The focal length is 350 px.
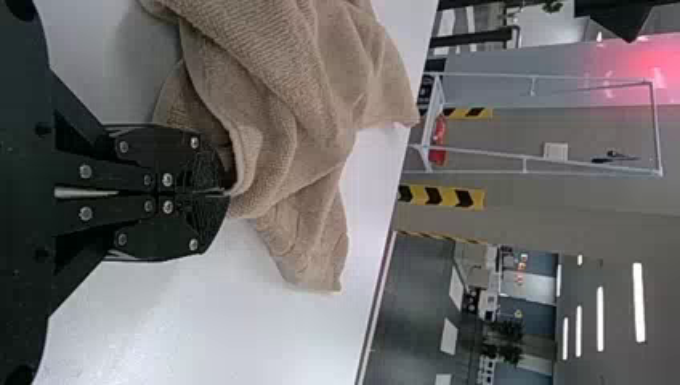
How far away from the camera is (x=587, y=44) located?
2287 mm

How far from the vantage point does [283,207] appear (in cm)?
30.0

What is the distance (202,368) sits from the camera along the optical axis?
0.820ft

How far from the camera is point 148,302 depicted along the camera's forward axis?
0.207 m

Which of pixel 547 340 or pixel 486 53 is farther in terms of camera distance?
pixel 547 340

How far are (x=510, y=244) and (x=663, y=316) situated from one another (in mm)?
3357

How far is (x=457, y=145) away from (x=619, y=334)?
5.742 metres

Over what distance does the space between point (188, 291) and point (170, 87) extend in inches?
5.18

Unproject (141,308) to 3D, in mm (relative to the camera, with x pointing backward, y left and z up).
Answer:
(-204, 120, -70)

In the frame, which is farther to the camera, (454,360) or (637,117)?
(454,360)

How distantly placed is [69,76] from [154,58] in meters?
0.048

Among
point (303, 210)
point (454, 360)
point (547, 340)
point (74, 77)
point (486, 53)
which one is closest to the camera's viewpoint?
point (74, 77)

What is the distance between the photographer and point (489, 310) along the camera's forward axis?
8801 millimetres

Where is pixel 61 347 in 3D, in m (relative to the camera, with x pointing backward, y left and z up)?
(-0.169, 0.139, -0.077)

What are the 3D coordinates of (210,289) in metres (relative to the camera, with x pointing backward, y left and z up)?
(-0.250, 0.097, -0.071)

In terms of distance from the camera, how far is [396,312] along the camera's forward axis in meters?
3.460

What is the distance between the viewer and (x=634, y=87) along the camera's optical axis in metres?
1.993

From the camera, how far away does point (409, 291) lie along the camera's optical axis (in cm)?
384.4

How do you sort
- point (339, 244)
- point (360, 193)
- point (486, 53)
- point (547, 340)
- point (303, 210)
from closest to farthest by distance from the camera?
point (303, 210), point (339, 244), point (360, 193), point (486, 53), point (547, 340)

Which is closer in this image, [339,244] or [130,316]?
[130,316]

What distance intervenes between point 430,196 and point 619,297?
19.013 ft

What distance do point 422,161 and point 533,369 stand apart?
41.284ft

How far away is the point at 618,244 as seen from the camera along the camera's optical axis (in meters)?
2.090
